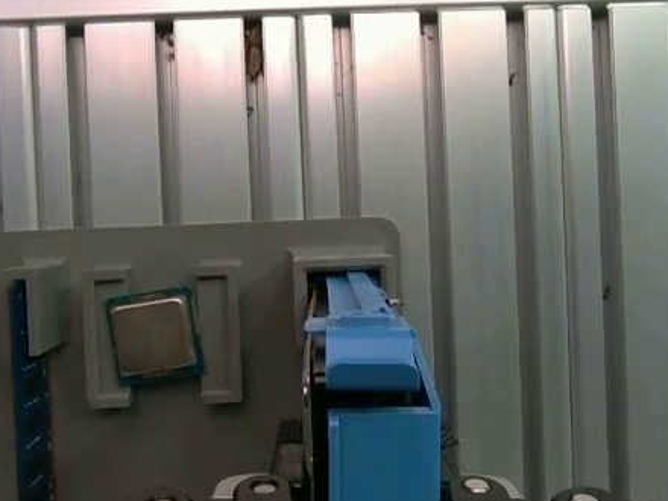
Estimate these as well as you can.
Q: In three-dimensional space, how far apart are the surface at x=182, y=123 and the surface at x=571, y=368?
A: In the real scene, the surface at x=182, y=123 and the surface at x=571, y=368 are separated by 21 centimetres, point to point.
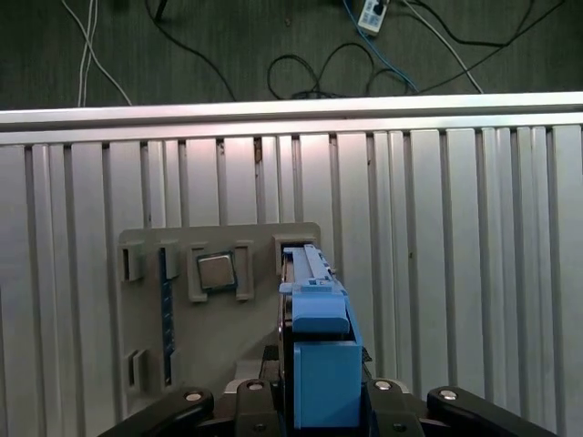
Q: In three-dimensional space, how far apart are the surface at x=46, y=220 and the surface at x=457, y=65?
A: In the real scene, the surface at x=46, y=220 and the surface at x=457, y=65 are separated by 134 centimetres, point to point.
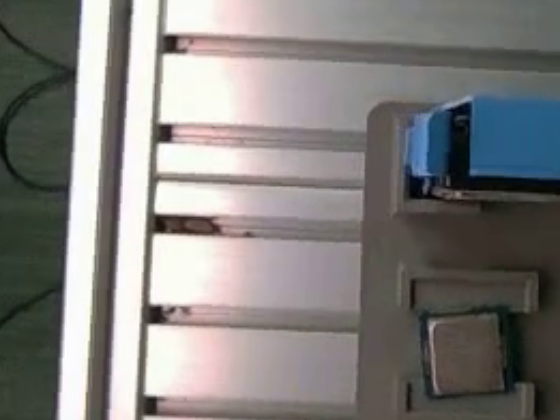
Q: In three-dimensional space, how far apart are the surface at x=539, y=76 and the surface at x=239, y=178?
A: In the real scene, the surface at x=539, y=76 and the surface at x=239, y=178 are separated by 14 centimetres, point to point.
